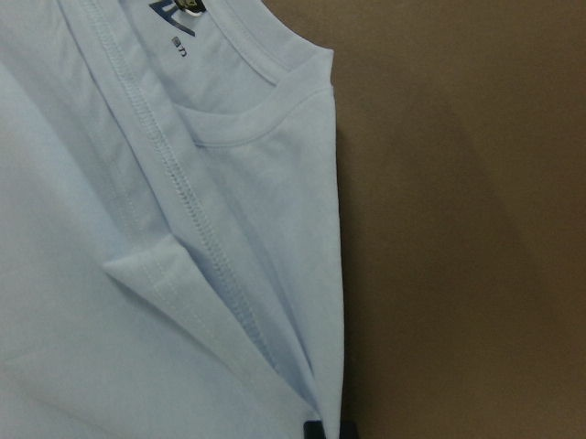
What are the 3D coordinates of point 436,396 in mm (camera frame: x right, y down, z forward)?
(70, 88, 208)

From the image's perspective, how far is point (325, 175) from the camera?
0.202 meters

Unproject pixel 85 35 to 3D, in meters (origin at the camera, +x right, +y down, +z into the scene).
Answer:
(-0.121, -0.107, 0.246)

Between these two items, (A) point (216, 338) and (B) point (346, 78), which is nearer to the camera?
(A) point (216, 338)

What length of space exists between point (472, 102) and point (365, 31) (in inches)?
2.67

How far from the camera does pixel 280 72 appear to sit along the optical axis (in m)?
0.225

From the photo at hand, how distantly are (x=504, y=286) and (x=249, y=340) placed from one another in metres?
0.126

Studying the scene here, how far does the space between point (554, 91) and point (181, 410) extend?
0.233 m

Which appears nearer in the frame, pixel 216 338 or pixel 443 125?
pixel 216 338

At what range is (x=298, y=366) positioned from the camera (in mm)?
178

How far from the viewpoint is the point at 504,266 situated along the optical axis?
20.7 centimetres

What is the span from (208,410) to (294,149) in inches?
4.99

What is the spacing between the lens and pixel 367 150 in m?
0.221

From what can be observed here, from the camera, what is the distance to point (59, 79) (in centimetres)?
24.3

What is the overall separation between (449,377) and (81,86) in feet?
0.828

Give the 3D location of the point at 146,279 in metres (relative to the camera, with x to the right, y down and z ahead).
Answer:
(-0.070, 0.029, 0.200)

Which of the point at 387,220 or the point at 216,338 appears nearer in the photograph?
the point at 216,338

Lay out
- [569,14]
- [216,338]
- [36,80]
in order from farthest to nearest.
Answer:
1. [36,80]
2. [569,14]
3. [216,338]

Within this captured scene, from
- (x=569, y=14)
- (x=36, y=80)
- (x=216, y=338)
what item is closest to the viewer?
(x=216, y=338)

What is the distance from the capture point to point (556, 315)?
202mm

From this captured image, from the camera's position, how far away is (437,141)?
216 mm

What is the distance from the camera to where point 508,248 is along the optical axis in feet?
0.681

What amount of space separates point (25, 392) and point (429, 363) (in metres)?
0.195
